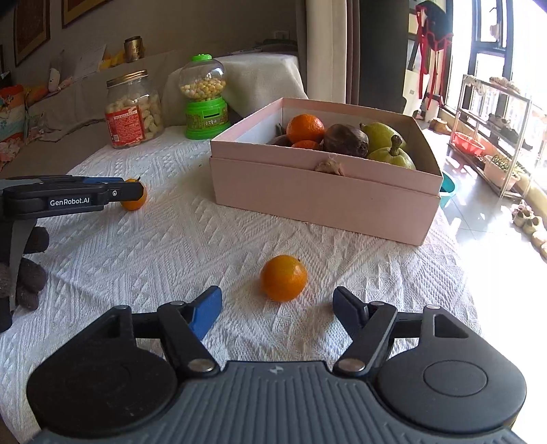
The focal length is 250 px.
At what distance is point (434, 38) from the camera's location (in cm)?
86.0

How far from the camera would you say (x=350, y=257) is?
0.633 feet

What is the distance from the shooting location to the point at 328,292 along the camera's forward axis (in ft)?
0.553

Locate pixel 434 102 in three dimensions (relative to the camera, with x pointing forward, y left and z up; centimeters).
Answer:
(244.1, -198.1, 161.3)

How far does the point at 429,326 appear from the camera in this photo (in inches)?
2.77

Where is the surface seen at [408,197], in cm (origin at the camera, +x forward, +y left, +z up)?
(17.4, -10.0, 2.5)

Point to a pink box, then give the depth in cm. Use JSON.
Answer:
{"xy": [325, 191], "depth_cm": 19.9}

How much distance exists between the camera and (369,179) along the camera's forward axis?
0.590 feet

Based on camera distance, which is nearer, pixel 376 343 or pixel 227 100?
pixel 376 343

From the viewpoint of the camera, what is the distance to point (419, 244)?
195mm

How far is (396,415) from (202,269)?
0.168 m

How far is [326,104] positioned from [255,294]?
11.26 inches

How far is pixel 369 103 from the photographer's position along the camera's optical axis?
86.3 cm

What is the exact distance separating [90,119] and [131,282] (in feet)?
4.449

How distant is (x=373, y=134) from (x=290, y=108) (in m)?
0.149

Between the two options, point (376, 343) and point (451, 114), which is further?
point (451, 114)

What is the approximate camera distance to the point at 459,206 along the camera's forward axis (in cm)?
119.2

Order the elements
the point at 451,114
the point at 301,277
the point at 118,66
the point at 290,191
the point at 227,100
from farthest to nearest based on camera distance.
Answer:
1. the point at 451,114
2. the point at 118,66
3. the point at 227,100
4. the point at 290,191
5. the point at 301,277
